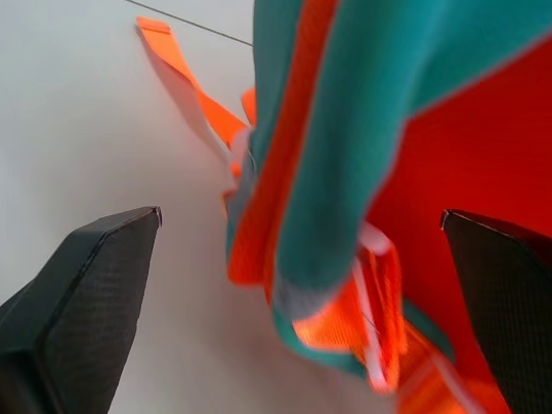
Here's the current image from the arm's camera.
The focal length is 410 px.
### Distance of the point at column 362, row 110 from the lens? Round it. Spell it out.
three inches

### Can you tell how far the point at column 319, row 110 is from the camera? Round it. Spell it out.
three inches

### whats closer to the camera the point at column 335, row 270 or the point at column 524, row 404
the point at column 524, row 404

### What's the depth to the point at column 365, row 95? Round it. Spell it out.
three inches

